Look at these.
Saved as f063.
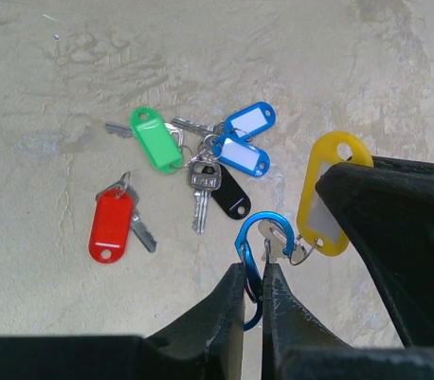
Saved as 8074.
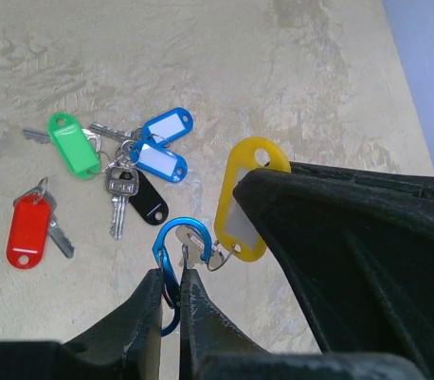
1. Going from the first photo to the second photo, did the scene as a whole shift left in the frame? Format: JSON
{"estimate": "yes"}
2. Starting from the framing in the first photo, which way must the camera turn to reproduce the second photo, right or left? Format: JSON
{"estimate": "right"}
